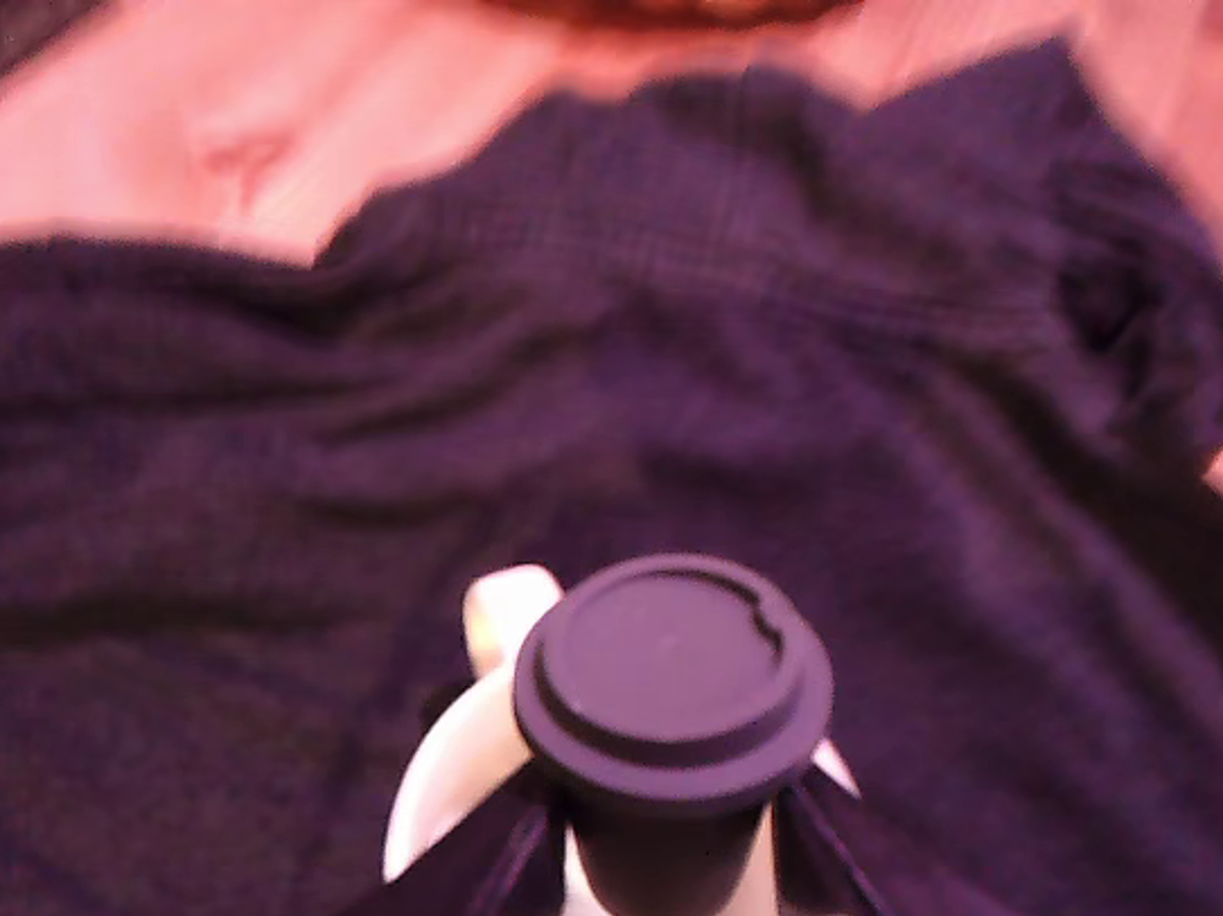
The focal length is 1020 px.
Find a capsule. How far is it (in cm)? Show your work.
Position in the image: (675, 677)
Edge pixels: (558, 788), (830, 666)
Size in the image = sqrt((830 - 558)**2 + (788 - 666)**2) = 298 px
Actual size ~ 3.4 cm
Depth = focal length * actual size / size in the image = 1020 * 3.4 / 298 = 11.6 cm
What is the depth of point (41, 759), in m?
0.24
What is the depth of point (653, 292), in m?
0.29
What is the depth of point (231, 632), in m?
0.26
